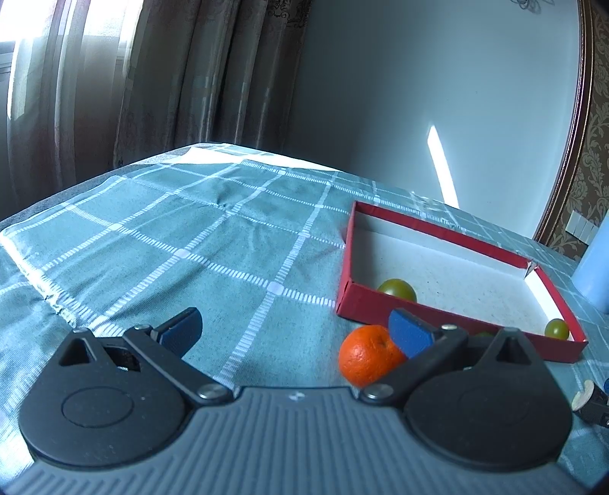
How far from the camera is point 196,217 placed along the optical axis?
1.004 ft

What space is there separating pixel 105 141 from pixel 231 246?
2.087 ft

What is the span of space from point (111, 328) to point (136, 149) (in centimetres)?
78.9

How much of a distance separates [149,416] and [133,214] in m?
0.290

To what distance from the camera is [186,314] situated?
0.122 m

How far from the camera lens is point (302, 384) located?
0.156m

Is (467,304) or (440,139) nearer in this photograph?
(467,304)

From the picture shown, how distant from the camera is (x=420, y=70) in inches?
36.97

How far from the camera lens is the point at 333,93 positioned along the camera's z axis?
3.770 feet

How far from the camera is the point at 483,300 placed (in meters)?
0.277

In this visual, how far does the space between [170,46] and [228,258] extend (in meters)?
0.778

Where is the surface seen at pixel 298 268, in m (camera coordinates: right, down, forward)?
(0.002, 0.025, 0.266)

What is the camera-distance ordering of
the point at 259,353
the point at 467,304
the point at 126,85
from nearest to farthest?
the point at 259,353 → the point at 467,304 → the point at 126,85

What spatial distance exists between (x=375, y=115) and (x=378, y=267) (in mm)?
1021

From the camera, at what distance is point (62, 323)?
5.42 inches

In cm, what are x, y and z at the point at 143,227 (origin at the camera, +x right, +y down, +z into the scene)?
(-16.0, -1.5, 26.6)

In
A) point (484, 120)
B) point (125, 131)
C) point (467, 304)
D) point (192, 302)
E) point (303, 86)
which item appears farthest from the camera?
point (303, 86)

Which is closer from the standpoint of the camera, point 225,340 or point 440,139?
point 225,340

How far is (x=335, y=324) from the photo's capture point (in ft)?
0.685

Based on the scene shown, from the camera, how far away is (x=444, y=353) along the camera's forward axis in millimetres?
75

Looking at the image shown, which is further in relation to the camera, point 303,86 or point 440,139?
point 303,86

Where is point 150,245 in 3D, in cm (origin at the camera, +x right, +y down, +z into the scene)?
(-13.6, 0.4, 24.1)

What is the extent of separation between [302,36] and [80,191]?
4.031 feet
